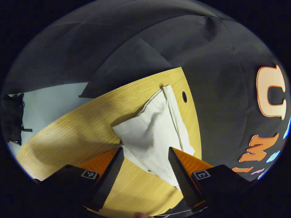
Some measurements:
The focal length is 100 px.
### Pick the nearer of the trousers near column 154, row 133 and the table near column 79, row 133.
table

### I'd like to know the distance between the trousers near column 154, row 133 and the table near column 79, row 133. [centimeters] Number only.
15.7

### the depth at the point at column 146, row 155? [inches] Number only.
7.1

